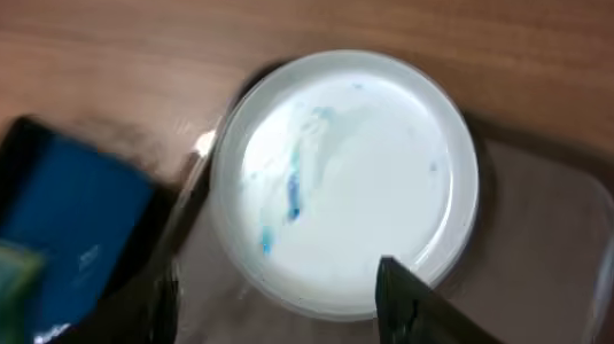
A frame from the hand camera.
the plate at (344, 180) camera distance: 28.6 centimeters
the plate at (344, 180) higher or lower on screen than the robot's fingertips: higher
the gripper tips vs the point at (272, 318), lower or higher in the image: higher
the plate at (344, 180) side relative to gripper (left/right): right
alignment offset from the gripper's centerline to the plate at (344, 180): 5.0 centimeters to the right, then 7.8 centimeters down
